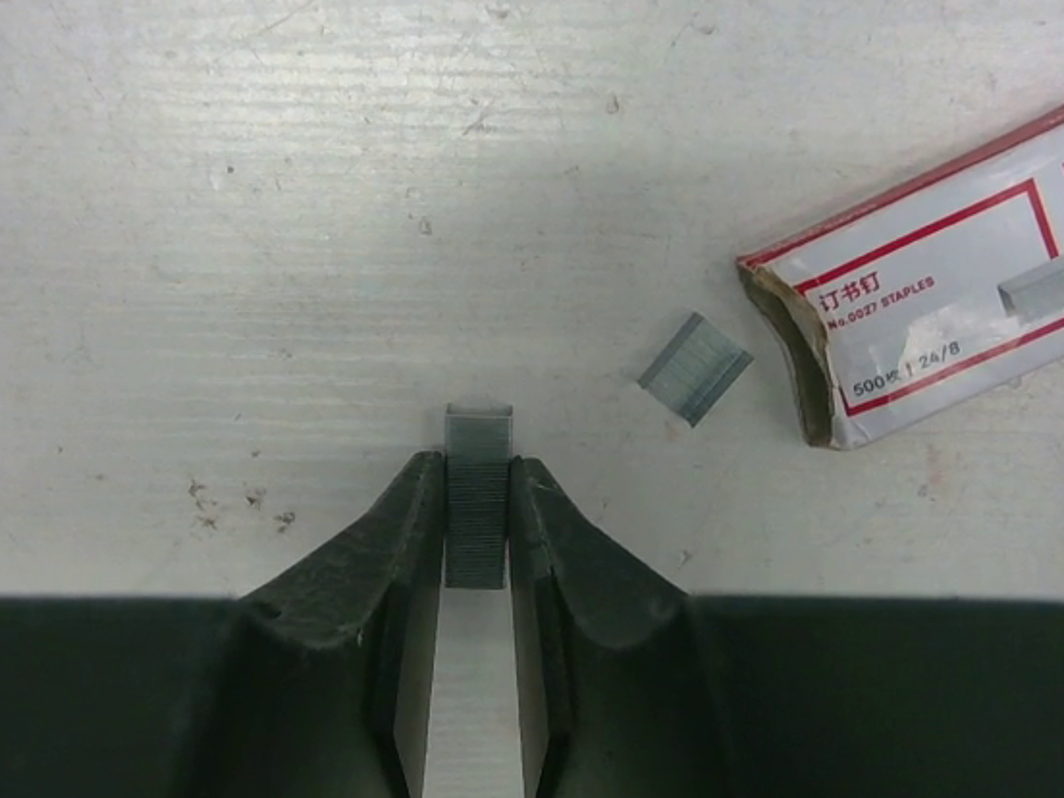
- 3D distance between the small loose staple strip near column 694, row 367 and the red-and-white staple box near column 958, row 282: 0.047 metres
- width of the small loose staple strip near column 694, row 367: 0.018 metres
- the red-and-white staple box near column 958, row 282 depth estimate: 0.129 metres
